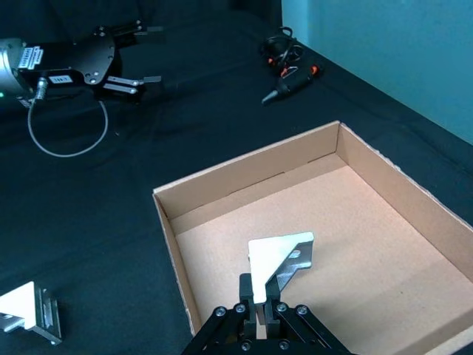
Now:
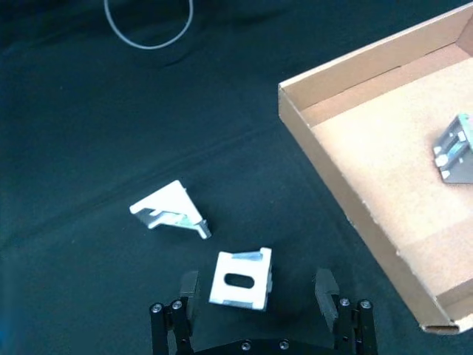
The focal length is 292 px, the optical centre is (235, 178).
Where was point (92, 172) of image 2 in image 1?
out of view
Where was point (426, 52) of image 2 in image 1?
[307, 161]
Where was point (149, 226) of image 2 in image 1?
[5, 330]
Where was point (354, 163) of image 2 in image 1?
[219, 266]
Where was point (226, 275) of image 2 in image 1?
out of view
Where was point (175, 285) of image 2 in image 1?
out of view
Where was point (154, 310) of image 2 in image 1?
on the gripper
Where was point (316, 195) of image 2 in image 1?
[175, 299]
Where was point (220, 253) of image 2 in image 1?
out of view
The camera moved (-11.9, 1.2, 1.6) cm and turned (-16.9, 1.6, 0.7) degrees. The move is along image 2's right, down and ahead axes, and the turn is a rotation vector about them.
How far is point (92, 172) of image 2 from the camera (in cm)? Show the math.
Match in image 1: out of view, so can't triangulate
Estimated depth: about 26.7 cm
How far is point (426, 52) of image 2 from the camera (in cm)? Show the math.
Match in image 1: (307, 161)
Lens distortion: small
Without the rotation = (307, 161) rotated by (16.9, -1.6, -0.7) degrees = (302, 70)
Shift in x = 302 - 426 = -124 px
Pixels from centre = 302 - 235 = 67 px
Depth = (focal length * move right - pixels from centre * move ahead) / shift = (292 * (-11.9) - 67 * 1.6) / (-124) = (-3474.8 - 107.2) / (-124) = -3582 / (-124) = 28.9 cm
